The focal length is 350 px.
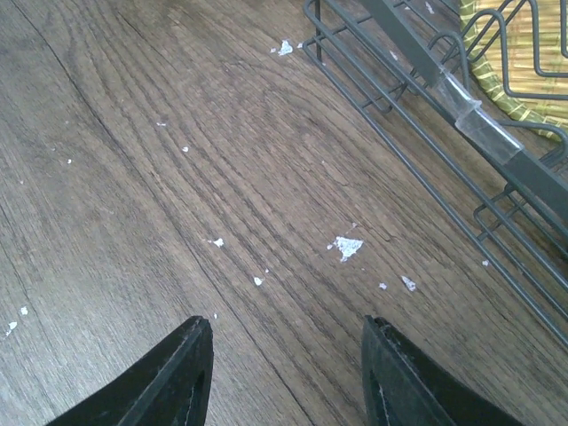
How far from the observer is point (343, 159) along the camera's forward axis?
23.6cm

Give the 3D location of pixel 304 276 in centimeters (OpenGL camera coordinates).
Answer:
(1.3, -3.7, -20.4)

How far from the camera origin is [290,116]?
0.806ft

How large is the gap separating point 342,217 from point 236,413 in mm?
125

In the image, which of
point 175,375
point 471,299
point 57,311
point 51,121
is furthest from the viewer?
point 51,121

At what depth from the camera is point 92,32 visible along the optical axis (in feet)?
0.85

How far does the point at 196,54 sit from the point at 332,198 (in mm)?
151

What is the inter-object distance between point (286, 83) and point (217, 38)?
0.07 metres

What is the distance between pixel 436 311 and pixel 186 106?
21.0 centimetres

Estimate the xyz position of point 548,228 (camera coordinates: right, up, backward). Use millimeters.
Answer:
(177, -10, -227)

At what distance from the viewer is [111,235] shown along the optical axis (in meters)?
0.20

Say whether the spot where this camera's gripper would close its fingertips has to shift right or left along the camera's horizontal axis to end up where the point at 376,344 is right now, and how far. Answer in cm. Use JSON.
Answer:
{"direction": "right", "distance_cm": 2.1}

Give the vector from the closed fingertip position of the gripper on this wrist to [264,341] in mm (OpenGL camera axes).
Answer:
(-12, -36, -94)

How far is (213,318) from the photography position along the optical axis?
191 mm

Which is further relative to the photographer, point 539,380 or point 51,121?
point 51,121

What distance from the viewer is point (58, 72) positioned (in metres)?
0.24

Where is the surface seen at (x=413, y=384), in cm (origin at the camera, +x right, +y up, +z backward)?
(2.3, -3.1, -6.1)

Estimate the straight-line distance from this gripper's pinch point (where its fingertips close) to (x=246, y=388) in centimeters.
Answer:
10.4

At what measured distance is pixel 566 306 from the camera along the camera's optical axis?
20.9 cm

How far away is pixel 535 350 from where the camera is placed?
0.652 ft

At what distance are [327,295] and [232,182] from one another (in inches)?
3.61

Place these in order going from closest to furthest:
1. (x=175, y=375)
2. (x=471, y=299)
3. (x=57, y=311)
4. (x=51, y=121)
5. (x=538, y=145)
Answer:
1. (x=175, y=375)
2. (x=57, y=311)
3. (x=471, y=299)
4. (x=51, y=121)
5. (x=538, y=145)

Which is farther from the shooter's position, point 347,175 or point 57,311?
point 347,175

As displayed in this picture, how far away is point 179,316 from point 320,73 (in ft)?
0.65

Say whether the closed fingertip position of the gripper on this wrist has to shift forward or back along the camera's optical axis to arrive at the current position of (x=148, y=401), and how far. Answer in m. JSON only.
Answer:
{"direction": "back", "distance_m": 0.038}

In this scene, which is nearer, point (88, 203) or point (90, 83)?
point (88, 203)

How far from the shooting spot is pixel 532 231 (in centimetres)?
22.7
